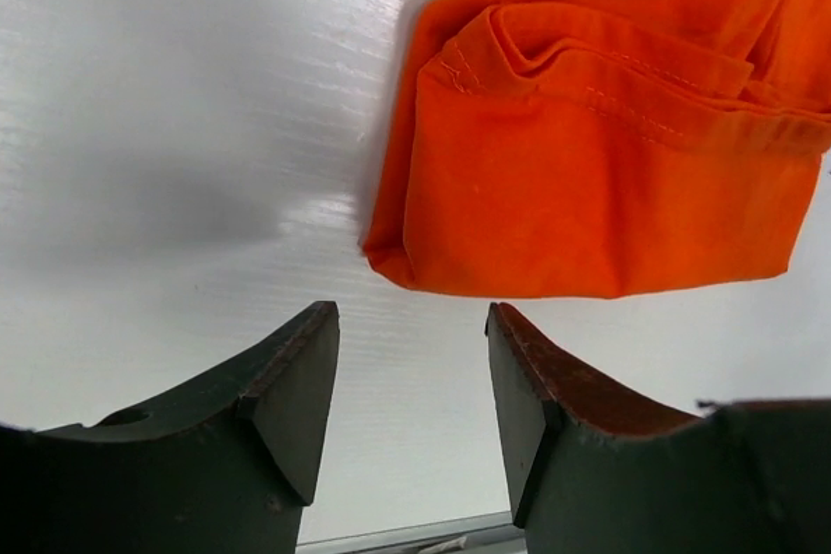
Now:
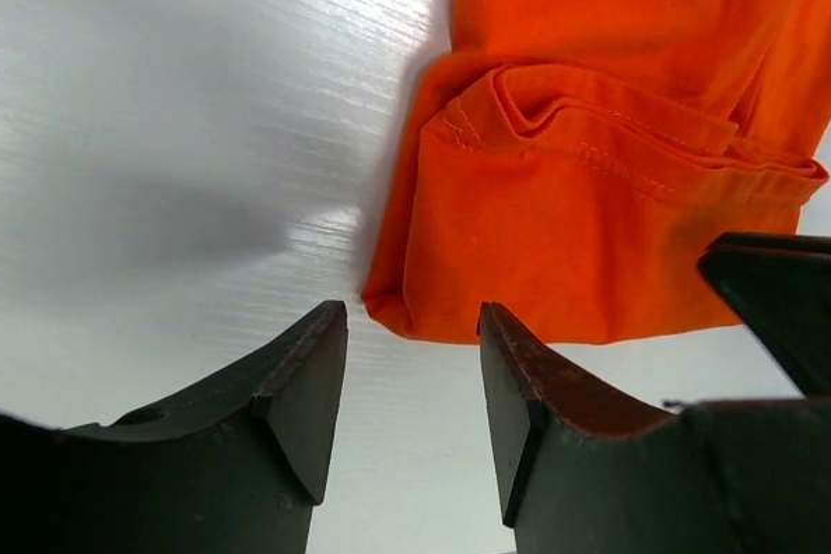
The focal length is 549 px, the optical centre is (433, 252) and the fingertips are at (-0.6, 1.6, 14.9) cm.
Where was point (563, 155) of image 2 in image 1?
[567, 101]
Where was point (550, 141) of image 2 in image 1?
[554, 86]
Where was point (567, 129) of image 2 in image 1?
[571, 72]
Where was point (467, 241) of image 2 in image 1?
[469, 190]
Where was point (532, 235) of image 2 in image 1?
[536, 184]
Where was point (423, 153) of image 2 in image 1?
[420, 98]
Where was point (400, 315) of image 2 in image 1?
[402, 267]
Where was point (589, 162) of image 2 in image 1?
[596, 109]
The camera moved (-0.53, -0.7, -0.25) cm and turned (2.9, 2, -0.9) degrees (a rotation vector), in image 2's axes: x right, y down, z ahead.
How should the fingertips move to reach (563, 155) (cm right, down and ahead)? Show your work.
In image 1: (567, 101)
Lens distortion: small
Without the rotation = (567, 101) rotated by (-2.9, -2, 0.9) degrees = (547, 133)
Parallax in y = 133 - 155 = -22 px
Pixels from centre = 133 - 252 = -119 px
Depth = (focal length * move down - pixels from centre * move ahead) / parallax = (549 * (-0.7) - (-119) * (-0.25)) / (-22) = (-384.3 - 29.75) / (-22) = -414.05 / (-22) = 18.8 cm
Right of the camera = (x - centre x) * depth / focal length = (563 - 433) * 18.8 / 549 = 4.5 cm
Down from the camera = (y - centre y) * depth / focal length = (155 - 252) * 18.8 / 549 = -3.3 cm
Offset = (right, down, depth) - fingertips = (4.5, -3.3, 18.8) - (-0.6, 1.6, 14.9) = (5.1, -4.9, 3.9) cm
Is that point where the fingertips would close? no
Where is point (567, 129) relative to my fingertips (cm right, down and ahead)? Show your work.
In image 1: (571, 72)
Lens distortion: small
Without the rotation = (571, 72) rotated by (-2.9, -2, 0.9) degrees = (551, 106)
Parallax in y = 106 - 129 = -23 px
Pixels from centre = 106 - 252 = -146 px
Depth = (focal length * move down - pixels from centre * move ahead) / parallax = (549 * (-0.7) - (-146) * (-0.25)) / (-23) = (-384.3 - 36.5) / (-23) = -420.8 / (-23) = 18.3 cm
Right of the camera = (x - centre x) * depth / focal length = (567 - 433) * 18.3 / 549 = 4.5 cm
Down from the camera = (y - centre y) * depth / focal length = (129 - 252) * 18.3 / 549 = -4.1 cm
Offset = (right, down, depth) - fingertips = (4.5, -4.1, 18.3) - (-0.6, 1.6, 14.9) = (5.1, -5.7, 3.4) cm
Is that point where the fingertips would close? no
